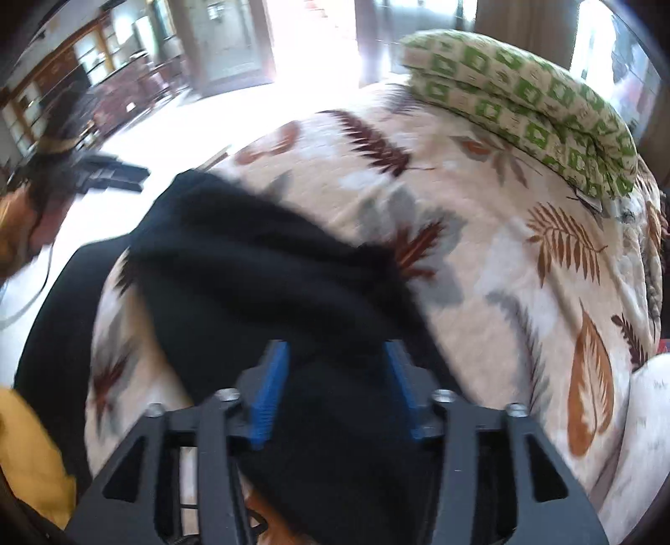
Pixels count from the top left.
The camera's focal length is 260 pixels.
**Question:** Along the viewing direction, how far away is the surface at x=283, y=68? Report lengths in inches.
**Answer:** That's 59.0 in.

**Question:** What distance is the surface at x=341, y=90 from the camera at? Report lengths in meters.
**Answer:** Approximately 1.356 m.

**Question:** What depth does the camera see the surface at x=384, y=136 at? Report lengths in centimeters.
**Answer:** Approximately 32.6 cm.

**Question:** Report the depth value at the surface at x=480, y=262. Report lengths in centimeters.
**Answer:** Close to 23.1 cm.

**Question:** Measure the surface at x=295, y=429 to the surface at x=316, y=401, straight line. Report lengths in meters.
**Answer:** 0.028 m or so.

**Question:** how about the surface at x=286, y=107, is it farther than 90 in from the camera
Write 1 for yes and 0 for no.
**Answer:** 0

